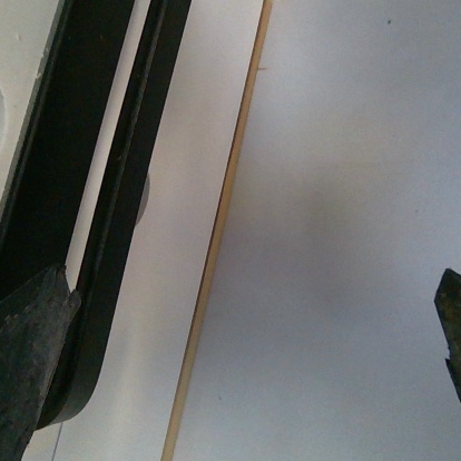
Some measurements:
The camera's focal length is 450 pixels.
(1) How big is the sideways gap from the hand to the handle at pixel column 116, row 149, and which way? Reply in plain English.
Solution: 3.6 centimetres left.
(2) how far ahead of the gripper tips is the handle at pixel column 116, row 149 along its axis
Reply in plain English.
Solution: 3.9 centimetres more.
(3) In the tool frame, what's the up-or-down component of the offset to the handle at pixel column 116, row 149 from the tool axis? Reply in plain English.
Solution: That's 1.5 centimetres up, gripper frame.
